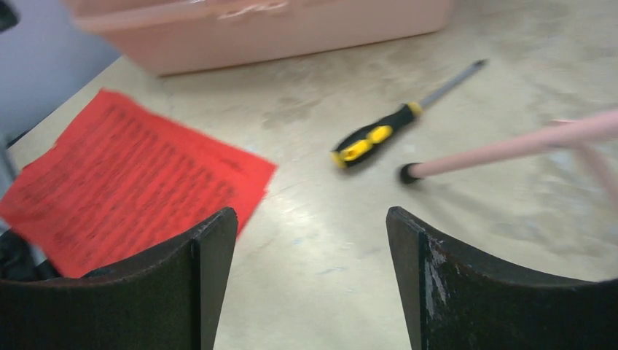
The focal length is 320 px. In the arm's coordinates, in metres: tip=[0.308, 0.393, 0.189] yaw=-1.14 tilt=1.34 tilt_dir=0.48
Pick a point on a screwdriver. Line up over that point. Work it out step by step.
Screwdriver: at (359, 146)
Spot straight below the gripper: (351, 271)
Offset right in the image ≈ 0.018 m
Offset up in the image ≈ 0.114 m
Image right, in the arm's axes = (cos(yaw), sin(yaw)) = (cos(-1.14), sin(-1.14)) = (0.418, -0.909)
Image up, in the arm's axes = (-sin(yaw), cos(yaw)) = (0.909, 0.418)
Move = offset right × image right + offset up × image up = 0.018 × (0.418, -0.909) + 0.114 × (0.909, 0.418) = (0.111, 0.031) m
New position = tip + move = (0.308, 0.393) + (0.111, 0.031) = (0.419, 0.424) m
Length of the move = √(0.111² + 0.031²) = 0.115 m
Already lined up (within 0.02 m)? 0.115 ≥ 0.02, so no
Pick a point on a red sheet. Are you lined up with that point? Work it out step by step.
Red sheet: at (134, 178)
Spot straight below the gripper: (351, 271)
Offset right in the image ≈ -0.261 m
Offset up in the image ≈ 0.120 m
Image right, in the arm's axes = (cos(yaw), sin(yaw)) = (cos(-1.14), sin(-1.14)) = (0.418, -0.909)
Image up, in the arm's axes = (-sin(yaw), cos(yaw)) = (0.909, 0.418)
Move = offset right × image right + offset up × image up = -0.261 × (0.418, -0.909) + 0.120 × (0.909, 0.418) = (0.000, 0.287) m
New position = tip + move = (0.308, 0.393) + (0.000, 0.287) = (0.308, 0.680) m
Length of the move = √(0.000² + 0.287²) = 0.287 m
Lined up (within 0.02 m)? 0.287 ≥ 0.02, so no
